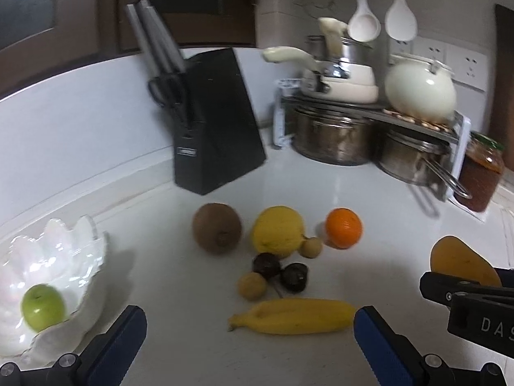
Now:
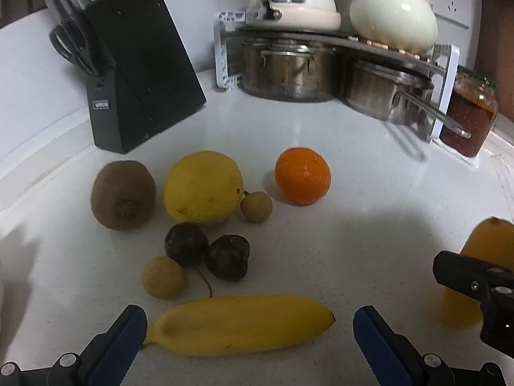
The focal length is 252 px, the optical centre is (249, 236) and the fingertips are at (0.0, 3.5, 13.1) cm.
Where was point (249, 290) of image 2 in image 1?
[307, 296]
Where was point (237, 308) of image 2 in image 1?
[304, 303]
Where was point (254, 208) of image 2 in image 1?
[310, 248]
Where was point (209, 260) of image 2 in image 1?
[282, 277]
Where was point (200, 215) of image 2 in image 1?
[277, 248]
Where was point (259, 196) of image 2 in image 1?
[314, 240]
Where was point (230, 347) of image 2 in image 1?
[298, 326]
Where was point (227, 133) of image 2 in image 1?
[281, 187]
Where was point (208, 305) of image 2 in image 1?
[284, 301]
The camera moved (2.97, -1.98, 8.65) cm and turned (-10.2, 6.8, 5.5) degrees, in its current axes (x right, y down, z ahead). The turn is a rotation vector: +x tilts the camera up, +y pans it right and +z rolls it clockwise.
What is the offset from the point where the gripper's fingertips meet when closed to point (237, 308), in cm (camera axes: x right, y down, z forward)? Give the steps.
Same point in image 1: (304, 303)
Lens distortion: small
Corrected for the turn = (304, 303) rotated by (10.2, -6.8, -5.5) degrees = (276, 252)
Shift in y = 252 - 308 = -56 px
Pixels from centre = 252 - 236 = 16 px
Depth = (focal length * move down - pixels from centre * move ahead) / shift = (252 * (-1.98) - 16 * 8.65) / (-56) = (-498.96 - 138.4) / (-56) = -637.36 / (-56) = 11.4 cm
Right of the camera = (x - centre x) * depth / focal length = (237 - 249) * 11.4 / 252 = -0.5 cm
Down from the camera = (y - centre y) * depth / focal length = (308 - 236) * 11.4 / 252 = 3.3 cm
Offset = (right, down, depth) - fingertips = (-0.5, 3.3, 11.4) - (0.0, 3.5, 13.1) = (-0.5, -0.2, -1.7) cm
Would the fingertips close on that exact spot? yes
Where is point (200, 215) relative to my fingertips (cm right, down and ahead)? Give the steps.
Same point in image 1: (277, 248)
Lens distortion: small
Corrected for the turn = (277, 248) rotated by (10.2, -6.8, -5.5) degrees = (246, 202)
Shift in x = 246 - 200 = 46 px
Pixels from centre = 246 - 249 = -3 px
Depth = (focal length * move right - pixels from centre * move ahead) / shift = (252 * 2.97 - (-3) * 8.65) / 46 = (748.44 - (-25.95)) / 46 = 774.39 / 46 = 16.8 cm
Right of the camera = (x - centre x) * depth / focal length = (200 - 249) * 16.8 / 252 = -3.3 cm
Down from the camera = (y - centre y) * depth / focal length = (215 - 236) * 16.8 / 252 = -1.4 cm
Offset = (right, down, depth) - fingertips = (-3.3, -1.4, 16.8) - (0.0, 3.5, 13.1) = (-3.3, -4.9, 3.7) cm
Would the fingertips close on that exact spot? no
